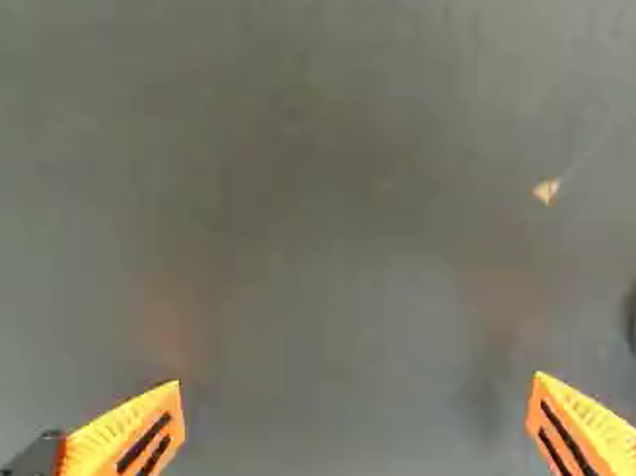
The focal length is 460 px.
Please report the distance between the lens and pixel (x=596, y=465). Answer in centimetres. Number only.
12.5
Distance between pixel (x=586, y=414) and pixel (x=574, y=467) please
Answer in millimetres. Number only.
18
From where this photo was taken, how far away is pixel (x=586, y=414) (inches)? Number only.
5.5
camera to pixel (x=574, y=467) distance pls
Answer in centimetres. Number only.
13.8
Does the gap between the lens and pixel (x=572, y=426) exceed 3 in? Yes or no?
Yes
